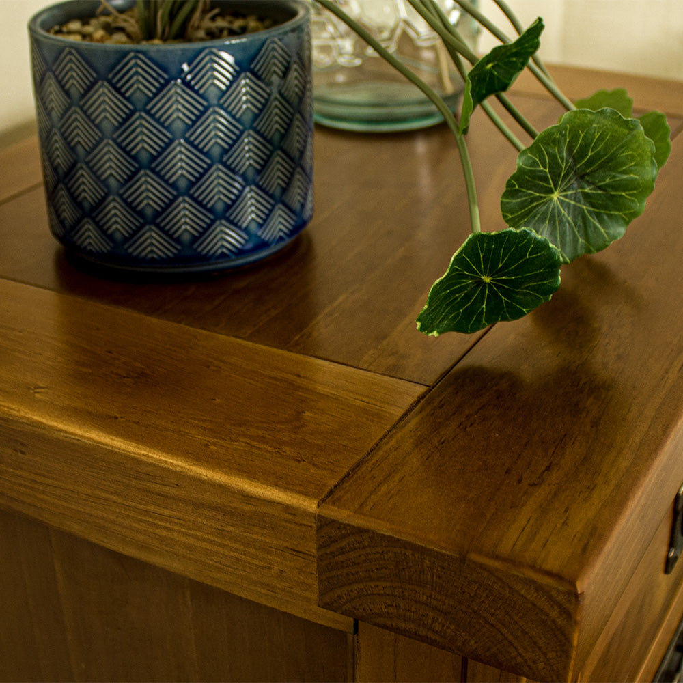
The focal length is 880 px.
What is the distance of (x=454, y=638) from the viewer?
0.35 metres

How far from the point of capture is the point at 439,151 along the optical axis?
75cm

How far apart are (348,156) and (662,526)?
1.33 ft

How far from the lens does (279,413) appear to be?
1.37 feet

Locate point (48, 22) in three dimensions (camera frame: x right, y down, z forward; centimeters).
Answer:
(-18, -20, 55)

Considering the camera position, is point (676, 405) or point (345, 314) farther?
point (345, 314)

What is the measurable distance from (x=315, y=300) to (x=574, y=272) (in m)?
0.16

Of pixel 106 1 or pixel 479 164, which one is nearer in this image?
pixel 106 1

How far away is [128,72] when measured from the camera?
1.57 feet

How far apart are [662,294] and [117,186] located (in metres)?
0.33

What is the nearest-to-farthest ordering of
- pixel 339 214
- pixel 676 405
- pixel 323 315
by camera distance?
pixel 676 405, pixel 323 315, pixel 339 214

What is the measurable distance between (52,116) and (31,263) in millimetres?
105

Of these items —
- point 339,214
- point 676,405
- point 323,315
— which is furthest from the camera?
point 339,214

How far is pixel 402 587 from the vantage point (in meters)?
0.35

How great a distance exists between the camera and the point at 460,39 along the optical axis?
20.4 inches

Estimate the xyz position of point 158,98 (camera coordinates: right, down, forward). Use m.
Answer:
(-0.10, -0.13, 0.48)

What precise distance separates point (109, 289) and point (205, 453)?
192 millimetres

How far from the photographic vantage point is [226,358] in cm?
46

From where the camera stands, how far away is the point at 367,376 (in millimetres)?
447

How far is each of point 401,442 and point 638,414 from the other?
112 mm

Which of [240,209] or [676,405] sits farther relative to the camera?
[240,209]

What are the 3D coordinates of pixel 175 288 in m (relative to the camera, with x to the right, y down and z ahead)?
(-0.10, -0.03, 0.54)

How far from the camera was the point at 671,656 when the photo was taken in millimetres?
692
